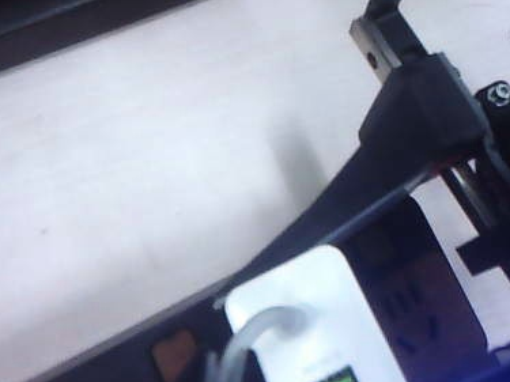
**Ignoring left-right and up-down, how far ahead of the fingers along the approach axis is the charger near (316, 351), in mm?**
about 36 mm

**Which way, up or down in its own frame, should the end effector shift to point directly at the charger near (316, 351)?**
down

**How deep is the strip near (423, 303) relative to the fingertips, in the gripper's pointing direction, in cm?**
about 10.8 cm

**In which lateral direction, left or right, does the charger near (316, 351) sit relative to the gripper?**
right

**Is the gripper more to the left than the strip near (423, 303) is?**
yes

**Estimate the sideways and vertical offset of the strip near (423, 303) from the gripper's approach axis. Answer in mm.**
right 62 mm, down 103 mm

